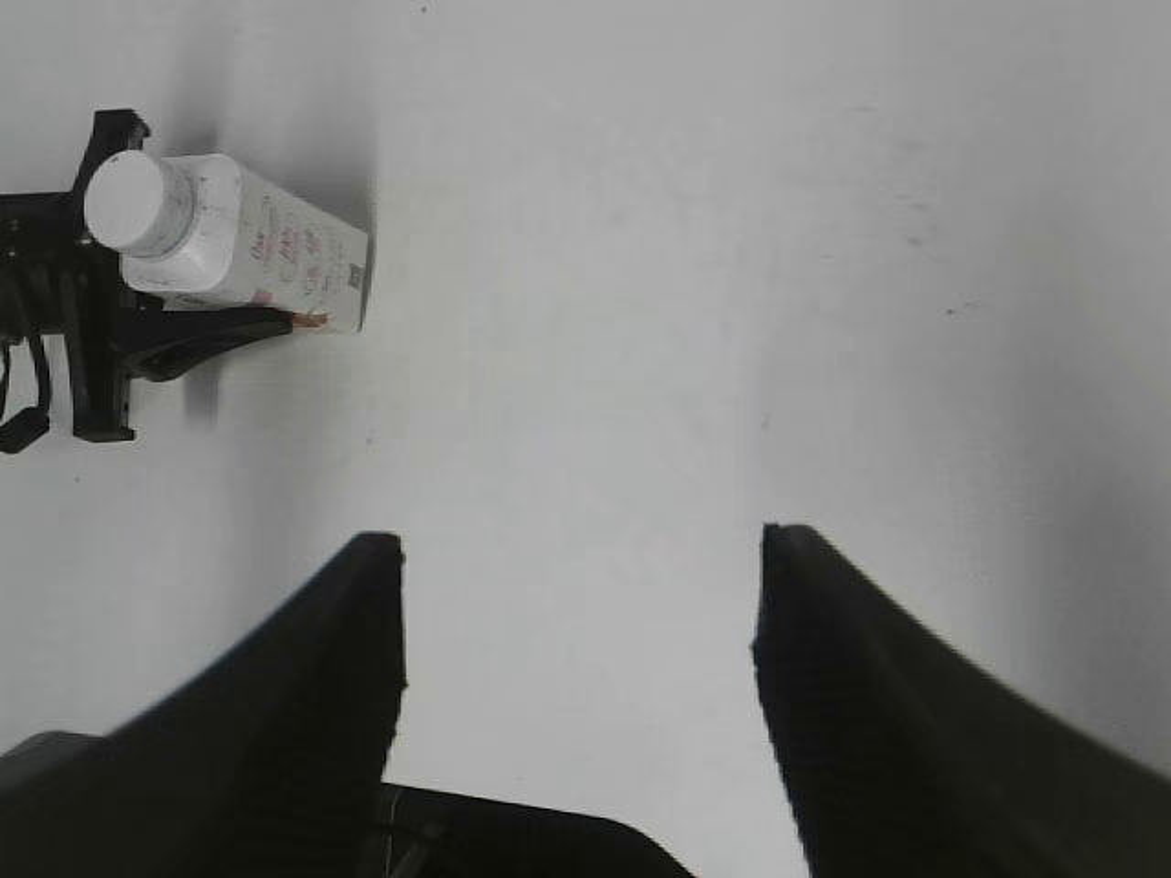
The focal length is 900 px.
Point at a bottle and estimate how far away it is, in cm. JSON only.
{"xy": [205, 233], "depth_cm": 34.9}
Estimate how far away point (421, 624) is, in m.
0.417
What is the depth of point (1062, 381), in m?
0.345
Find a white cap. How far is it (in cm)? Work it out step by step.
Pixel: (139, 200)
Endpoints: (88, 185), (189, 225)
Span in the image = sqrt((189 - 88)^2 + (225 - 185)^2) = 109 px
Physical span ≈ 4.4 cm
Distance = focal length * physical span / span in the image = 900 * 4.4 / 109 = 36.3 cm
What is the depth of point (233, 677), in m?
0.082
